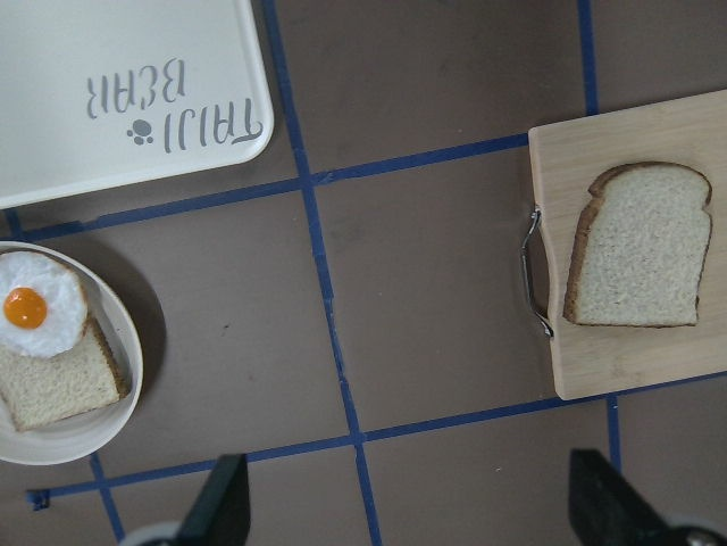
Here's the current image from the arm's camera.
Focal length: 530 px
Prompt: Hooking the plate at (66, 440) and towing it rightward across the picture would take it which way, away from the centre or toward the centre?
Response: toward the centre

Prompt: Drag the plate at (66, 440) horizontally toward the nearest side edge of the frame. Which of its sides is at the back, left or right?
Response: right

